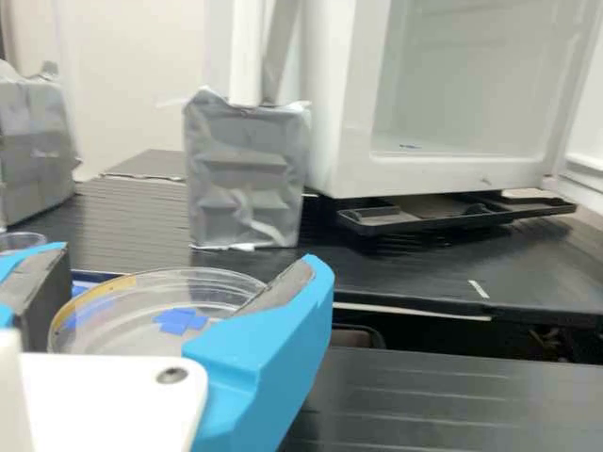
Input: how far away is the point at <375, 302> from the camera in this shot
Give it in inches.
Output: 11.0 inches.
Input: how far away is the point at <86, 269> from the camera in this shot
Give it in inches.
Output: 11.5 inches.
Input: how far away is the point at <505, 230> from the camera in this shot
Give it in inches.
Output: 17.0 inches.
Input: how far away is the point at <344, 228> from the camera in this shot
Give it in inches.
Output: 15.7 inches.
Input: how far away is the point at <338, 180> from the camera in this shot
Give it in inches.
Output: 13.5 inches.
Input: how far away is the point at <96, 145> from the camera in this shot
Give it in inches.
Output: 38.0 inches.
